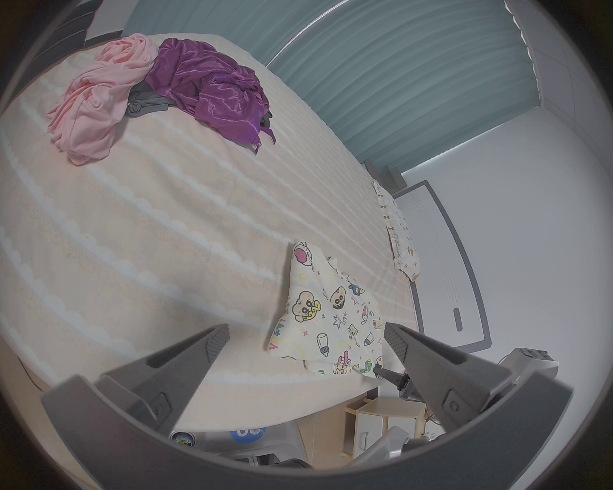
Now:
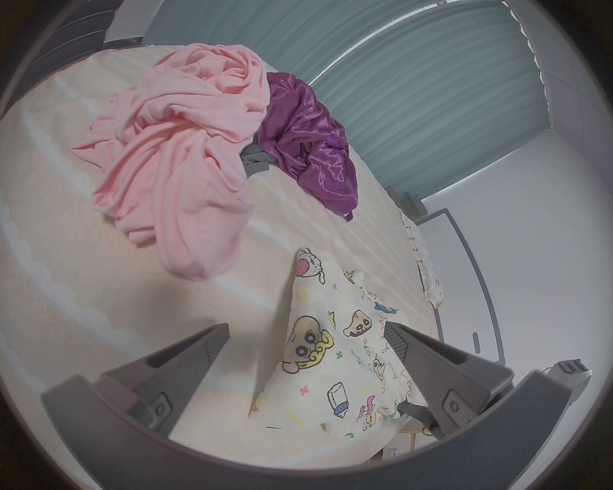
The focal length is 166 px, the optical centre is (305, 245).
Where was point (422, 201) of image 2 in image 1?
[402, 174]
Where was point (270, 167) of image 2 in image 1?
[169, 108]
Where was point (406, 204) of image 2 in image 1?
[385, 178]
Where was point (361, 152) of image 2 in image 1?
[329, 119]
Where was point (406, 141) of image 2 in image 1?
[380, 110]
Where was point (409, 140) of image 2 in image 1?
[383, 109]
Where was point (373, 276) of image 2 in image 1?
[282, 207]
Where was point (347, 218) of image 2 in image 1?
[256, 151]
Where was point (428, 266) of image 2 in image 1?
[399, 234]
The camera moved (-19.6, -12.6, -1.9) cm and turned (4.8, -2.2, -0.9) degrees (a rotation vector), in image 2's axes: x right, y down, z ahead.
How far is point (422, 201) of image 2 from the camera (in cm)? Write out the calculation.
In image 1: (402, 174)
Lens distortion: too large to triangulate
Estimated depth ≈ 161.9 cm
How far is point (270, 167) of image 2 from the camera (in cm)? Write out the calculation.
In image 1: (169, 108)
Lens distortion: too large to triangulate
Estimated depth ≈ 25.6 cm
